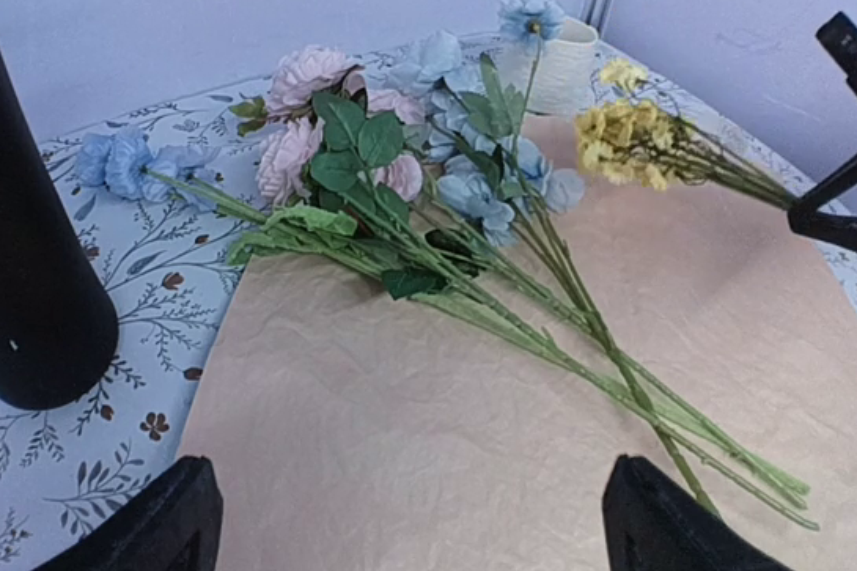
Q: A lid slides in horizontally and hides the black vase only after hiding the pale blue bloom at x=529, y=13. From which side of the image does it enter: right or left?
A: Right.
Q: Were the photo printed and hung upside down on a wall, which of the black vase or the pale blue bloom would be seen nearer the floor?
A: The pale blue bloom.
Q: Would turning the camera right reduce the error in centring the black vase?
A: No.
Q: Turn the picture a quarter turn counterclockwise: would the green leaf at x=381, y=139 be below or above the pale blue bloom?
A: Below.
